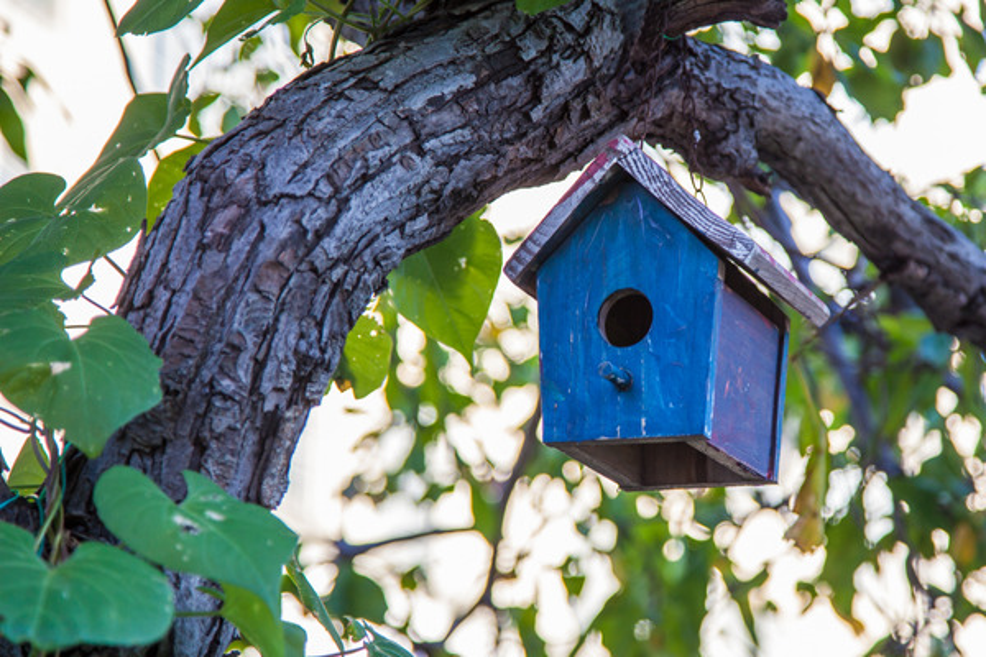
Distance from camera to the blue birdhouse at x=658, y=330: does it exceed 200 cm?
no

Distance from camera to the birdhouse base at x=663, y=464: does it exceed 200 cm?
no

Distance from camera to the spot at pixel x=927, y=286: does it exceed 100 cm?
yes

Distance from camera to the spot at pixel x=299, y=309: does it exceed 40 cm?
yes

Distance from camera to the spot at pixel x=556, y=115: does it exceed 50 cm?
yes

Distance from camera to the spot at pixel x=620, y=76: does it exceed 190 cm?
no

